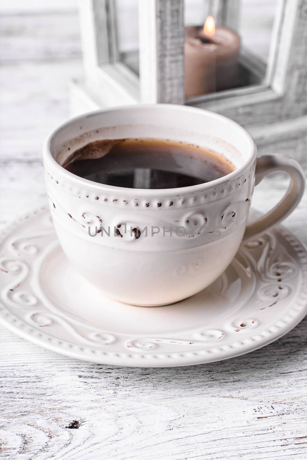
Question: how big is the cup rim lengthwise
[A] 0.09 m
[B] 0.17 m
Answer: A

